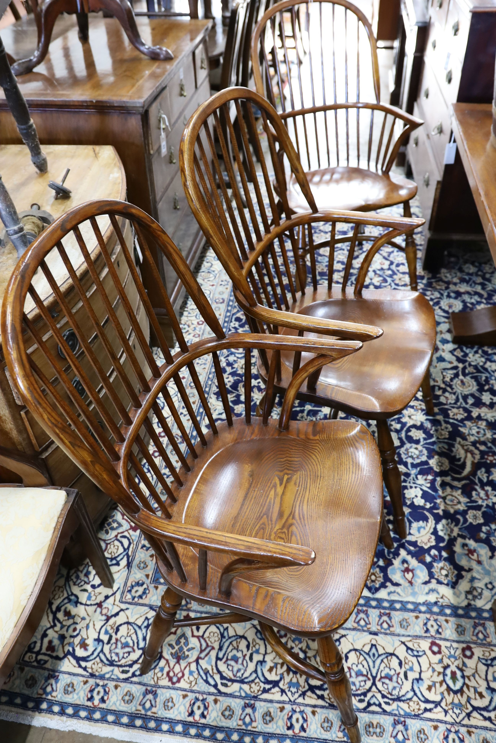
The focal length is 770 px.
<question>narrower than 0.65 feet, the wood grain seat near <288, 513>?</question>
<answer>no</answer>
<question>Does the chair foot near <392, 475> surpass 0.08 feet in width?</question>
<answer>yes</answer>
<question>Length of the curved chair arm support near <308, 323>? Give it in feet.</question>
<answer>1</answer>
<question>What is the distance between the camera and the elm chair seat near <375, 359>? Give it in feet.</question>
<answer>6</answer>
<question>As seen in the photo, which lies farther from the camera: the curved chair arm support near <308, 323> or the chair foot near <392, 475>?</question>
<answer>chair foot</answer>
